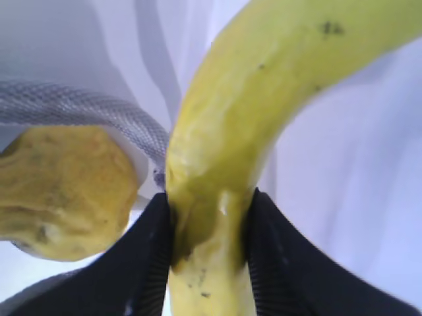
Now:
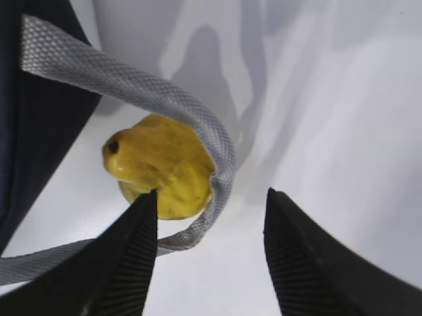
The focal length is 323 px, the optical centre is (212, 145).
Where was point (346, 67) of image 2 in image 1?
[198, 24]
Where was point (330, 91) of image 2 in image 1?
[189, 59]
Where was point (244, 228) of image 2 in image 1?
hidden
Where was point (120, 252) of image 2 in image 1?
on the gripper
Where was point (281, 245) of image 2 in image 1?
on the gripper
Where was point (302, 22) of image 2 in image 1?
out of view
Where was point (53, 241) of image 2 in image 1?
out of view
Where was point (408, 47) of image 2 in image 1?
out of view
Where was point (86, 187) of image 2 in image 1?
out of view
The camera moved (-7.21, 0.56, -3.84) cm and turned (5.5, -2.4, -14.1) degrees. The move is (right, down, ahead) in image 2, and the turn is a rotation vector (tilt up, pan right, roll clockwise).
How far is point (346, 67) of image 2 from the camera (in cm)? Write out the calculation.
Same point in image 1: (198, 24)
Lens distortion: small
Without the rotation = (198, 24) rotated by (-5.5, 2.4, 14.1) degrees = (237, 60)
Shift in x = 237 − 346 = -109 px
Pixels from centre = 237 − 212 = 25 px
Depth = (focal length × move right − pixels from centre × move ahead) / shift = (323 × (-7.21) − 25 × (-3.84)) / (-109) = (-2328.83 − (-96)) / (-109) = -2232.83 / (-109) = 20.5 cm
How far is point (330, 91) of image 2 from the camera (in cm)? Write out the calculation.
Same point in image 1: (189, 59)
Lens distortion: small
Without the rotation = (189, 59) rotated by (-5.5, 2.4, 14.1) degrees = (220, 90)
Shift in x = 220 − 330 = -110 px
Pixels from centre = 220 − 212 = 8 px
Depth = (focal length × move right − pixels from centre × move ahead) / shift = (323 × (-7.21) − 8 × (-3.84)) / (-110) = (-2328.83 − (-30.72)) / (-110) = -2298.11 / (-110) = 20.9 cm
